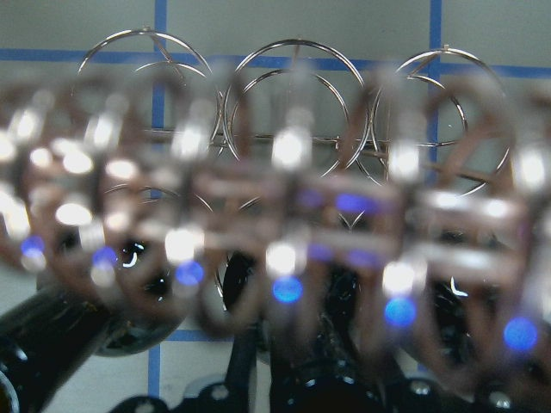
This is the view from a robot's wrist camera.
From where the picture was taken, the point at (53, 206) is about 13.0 centimetres away.
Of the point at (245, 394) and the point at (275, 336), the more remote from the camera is the point at (275, 336).
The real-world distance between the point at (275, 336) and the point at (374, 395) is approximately 4.1 centimetres.
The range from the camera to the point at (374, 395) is 10.7 centimetres.
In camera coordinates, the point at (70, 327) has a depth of 11.7 centimetres.
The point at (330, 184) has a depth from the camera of 11.2 centimetres.
